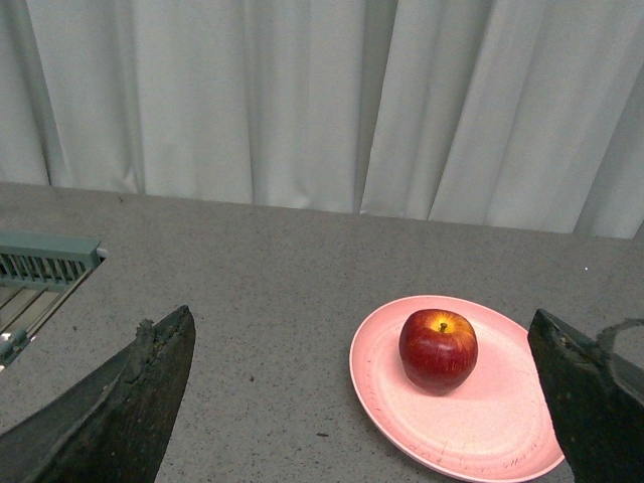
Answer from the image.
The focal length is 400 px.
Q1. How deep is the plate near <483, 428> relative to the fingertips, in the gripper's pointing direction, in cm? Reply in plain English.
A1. The along-axis distance from the fingertips to the plate near <483, 428> works out to 16.8 cm.

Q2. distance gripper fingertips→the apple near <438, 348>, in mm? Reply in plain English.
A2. Straight-line range from the fingertips to the apple near <438, 348>: 305 mm.

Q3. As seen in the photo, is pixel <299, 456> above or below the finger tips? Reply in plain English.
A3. In the photo, pixel <299, 456> is below the finger tips.

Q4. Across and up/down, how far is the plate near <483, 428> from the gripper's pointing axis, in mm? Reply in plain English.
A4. To center the plate near <483, 428> on the tool axis, the gripper moves 147 mm right and 278 mm down.

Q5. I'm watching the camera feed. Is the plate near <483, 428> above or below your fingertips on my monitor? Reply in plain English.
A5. The plate near <483, 428> appears below the fingertips in the image.

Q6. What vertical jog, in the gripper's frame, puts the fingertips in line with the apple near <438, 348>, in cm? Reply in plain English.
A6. The gripper's vertical error to the apple near <438, 348>, expressed in its own frame, is 20.6 cm down.

